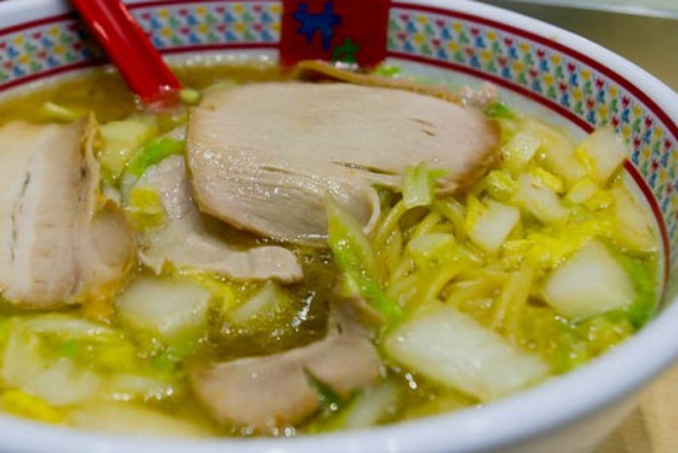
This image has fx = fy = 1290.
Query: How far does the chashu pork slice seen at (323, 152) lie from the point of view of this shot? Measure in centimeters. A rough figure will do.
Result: 26cm.
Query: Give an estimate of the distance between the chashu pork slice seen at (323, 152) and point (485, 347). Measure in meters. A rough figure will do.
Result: 0.06m.
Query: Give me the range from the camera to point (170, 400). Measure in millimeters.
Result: 212mm.
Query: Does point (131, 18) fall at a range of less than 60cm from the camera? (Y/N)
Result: Y.
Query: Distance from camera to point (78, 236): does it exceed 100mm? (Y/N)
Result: Y.
